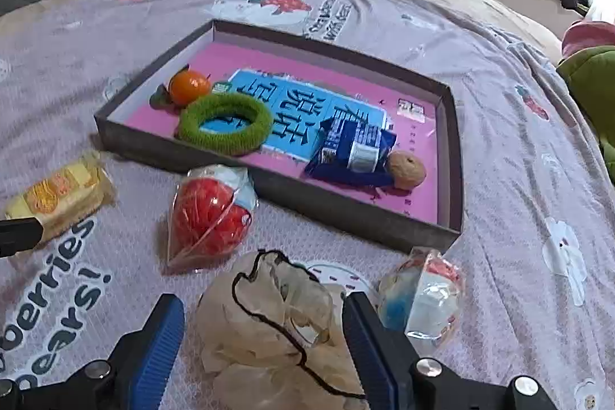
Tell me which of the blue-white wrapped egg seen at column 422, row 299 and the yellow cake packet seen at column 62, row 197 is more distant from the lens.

The yellow cake packet

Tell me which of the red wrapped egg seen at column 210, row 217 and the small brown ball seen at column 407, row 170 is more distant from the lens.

The small brown ball

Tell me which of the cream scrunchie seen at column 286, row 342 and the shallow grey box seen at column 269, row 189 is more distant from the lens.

The shallow grey box

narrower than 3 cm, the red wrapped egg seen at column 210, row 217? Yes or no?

No

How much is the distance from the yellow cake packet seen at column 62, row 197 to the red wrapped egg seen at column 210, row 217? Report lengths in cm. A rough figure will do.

11 cm

